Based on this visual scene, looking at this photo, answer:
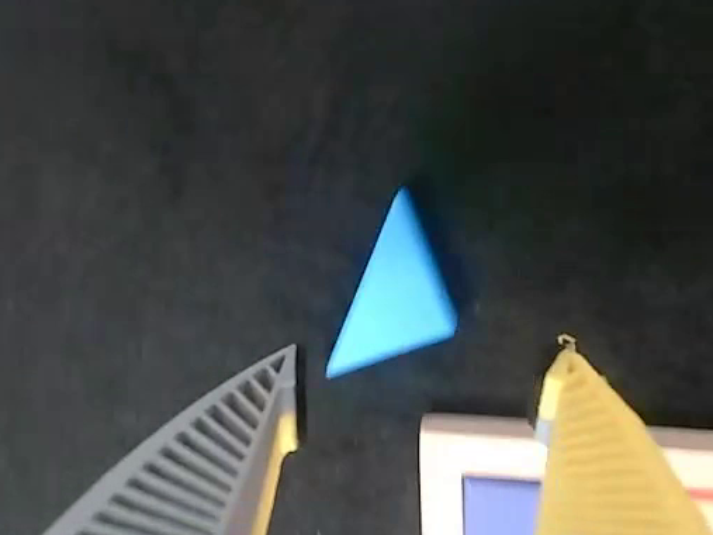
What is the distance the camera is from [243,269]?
0.608ft

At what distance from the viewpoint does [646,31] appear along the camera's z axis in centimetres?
14.2

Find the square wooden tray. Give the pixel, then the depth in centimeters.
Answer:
(440, 531), 18.9 centimeters

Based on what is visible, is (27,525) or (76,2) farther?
(27,525)

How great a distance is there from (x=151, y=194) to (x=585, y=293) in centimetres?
12.4

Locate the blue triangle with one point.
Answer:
(394, 297)

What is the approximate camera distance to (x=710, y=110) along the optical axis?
0.469 feet

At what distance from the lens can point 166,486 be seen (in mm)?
91

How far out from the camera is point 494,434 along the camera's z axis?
17.7 centimetres

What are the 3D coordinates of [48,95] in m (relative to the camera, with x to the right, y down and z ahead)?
(-0.090, -0.050, 0.186)

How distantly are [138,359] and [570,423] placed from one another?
0.476 ft

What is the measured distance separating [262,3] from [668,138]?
4.07 inches

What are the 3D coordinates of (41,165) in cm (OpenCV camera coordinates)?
(-9.6, -3.1, 19.3)

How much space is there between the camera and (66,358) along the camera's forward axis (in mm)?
212

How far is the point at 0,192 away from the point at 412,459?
15.2 centimetres

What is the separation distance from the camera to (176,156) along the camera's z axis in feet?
0.593

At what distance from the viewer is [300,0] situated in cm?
16.0

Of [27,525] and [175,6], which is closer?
[175,6]
